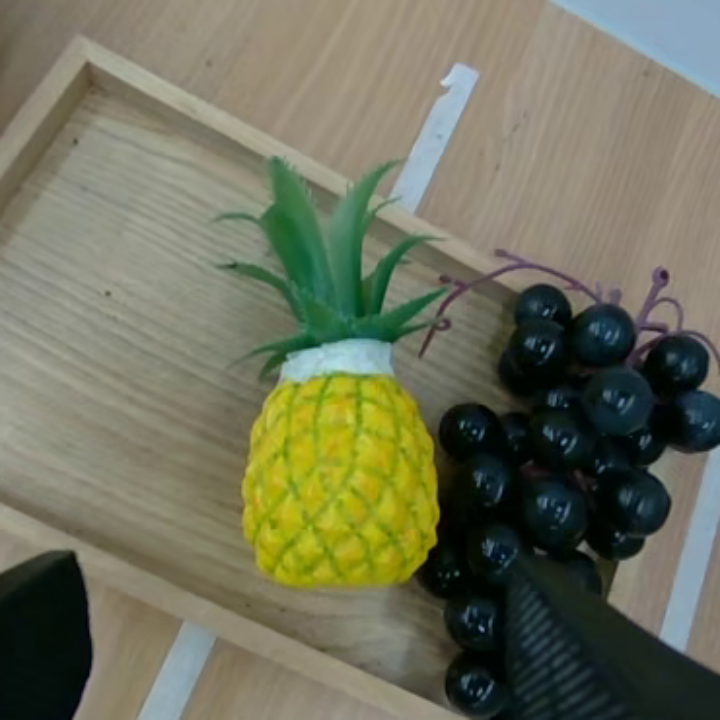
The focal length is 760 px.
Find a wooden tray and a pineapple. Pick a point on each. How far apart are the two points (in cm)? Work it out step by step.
Wooden tray: pixel (41, 378), depth ≈ 24.8 cm
Pineapple: pixel (341, 485), depth ≈ 20.6 cm
Gap in the image plane ≈ 10.5 cm
Depth gap = 24.8 - 20.6 = 4.2 cm
Straight-line distance = √(gap in the image plane² + depth gap²) = √(10.5² + 4.2²) = 11.3 cm
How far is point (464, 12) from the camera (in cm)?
33.6
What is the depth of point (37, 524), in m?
0.224
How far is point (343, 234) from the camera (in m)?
0.231
